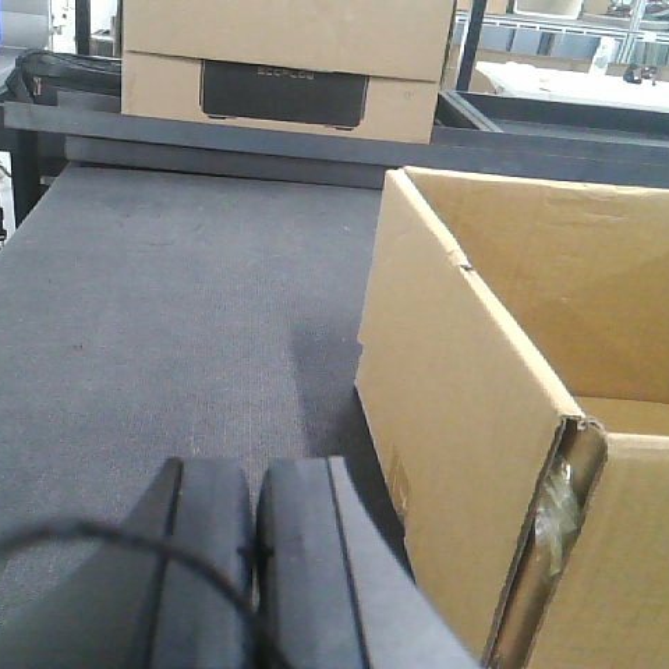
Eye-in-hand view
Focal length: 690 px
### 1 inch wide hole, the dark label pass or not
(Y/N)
N.

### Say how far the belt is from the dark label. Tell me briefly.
My estimate is 21.6 inches.

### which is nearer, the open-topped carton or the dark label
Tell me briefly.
The open-topped carton is nearer.

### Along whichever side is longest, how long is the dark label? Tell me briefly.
Around 9.6 inches long.

